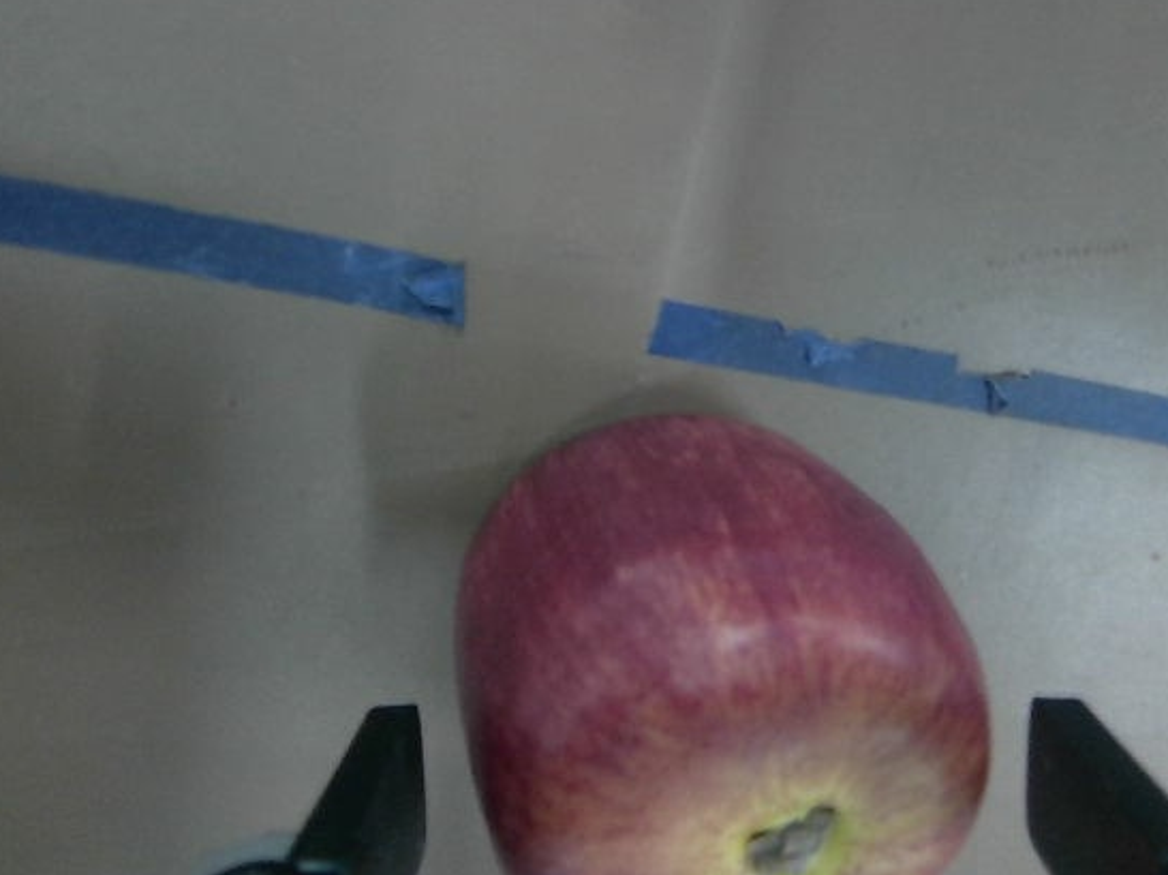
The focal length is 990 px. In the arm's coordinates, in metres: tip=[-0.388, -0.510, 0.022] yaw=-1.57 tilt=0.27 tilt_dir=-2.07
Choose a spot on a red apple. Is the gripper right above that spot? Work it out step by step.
Red apple: pixel (724, 679)
Going straight down, the gripper lands at: (718, 723)
Error right in the picture ≈ -0.008 m
Error up in the picture ≈ 0.026 m
Picture right, in the arm's axes = (cos(yaw), sin(yaw)) = (cos(-1.57), sin(-1.57)) = (0.001, -1.000)
Picture up, in the arm's axes = (-sin(yaw), cos(yaw)) = (1.000, 0.001)
Move = error right × picture right + error up × picture up = -0.008 × (0.001, -1.000) + 0.026 × (1.000, 0.001) = (0.026, 0.008) m
Target = tip + move = (-0.388, -0.510) + (0.026, 0.008) = (-0.362, -0.502) m
Distance to move = √(0.026² + 0.008²) = 0.027 m
Lined up (within 0.02 m)? 0.027 ≥ 0.02, so no
